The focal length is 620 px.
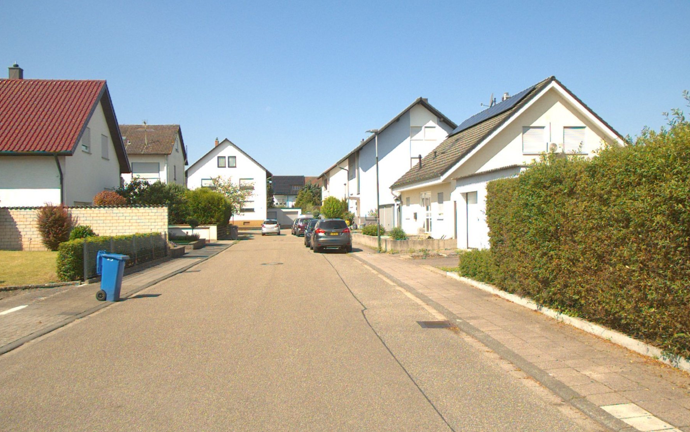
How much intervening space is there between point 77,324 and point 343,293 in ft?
17.1

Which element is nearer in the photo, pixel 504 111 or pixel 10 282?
pixel 10 282

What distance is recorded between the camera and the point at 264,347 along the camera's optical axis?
745cm

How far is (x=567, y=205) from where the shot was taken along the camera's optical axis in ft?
27.0

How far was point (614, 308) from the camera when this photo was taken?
24.1ft

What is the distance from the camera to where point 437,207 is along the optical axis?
32028mm

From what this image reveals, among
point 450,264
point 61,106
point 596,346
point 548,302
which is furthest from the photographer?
point 61,106

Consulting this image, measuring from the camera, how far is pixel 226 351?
7.31 metres

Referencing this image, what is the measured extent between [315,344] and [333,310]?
9.50ft

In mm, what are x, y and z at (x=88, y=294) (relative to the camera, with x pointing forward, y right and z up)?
(13161, -5388, -1567)

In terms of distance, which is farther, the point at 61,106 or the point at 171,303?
the point at 61,106

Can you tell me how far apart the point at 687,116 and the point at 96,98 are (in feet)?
101

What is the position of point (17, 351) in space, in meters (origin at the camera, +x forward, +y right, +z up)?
(7.79, -4.06, -1.61)

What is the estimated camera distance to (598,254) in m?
7.55

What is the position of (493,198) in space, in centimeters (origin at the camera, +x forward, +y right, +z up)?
(1157, 276, 31)

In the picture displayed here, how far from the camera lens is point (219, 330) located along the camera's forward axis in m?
8.73

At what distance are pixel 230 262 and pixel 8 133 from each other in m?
13.1

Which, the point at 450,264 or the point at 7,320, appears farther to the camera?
the point at 450,264

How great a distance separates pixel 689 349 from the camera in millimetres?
6060

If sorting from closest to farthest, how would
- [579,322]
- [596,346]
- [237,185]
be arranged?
1. [596,346]
2. [579,322]
3. [237,185]

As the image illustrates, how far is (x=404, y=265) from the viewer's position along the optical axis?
19497mm

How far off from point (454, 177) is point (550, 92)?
6.16m

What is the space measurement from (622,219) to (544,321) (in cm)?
229
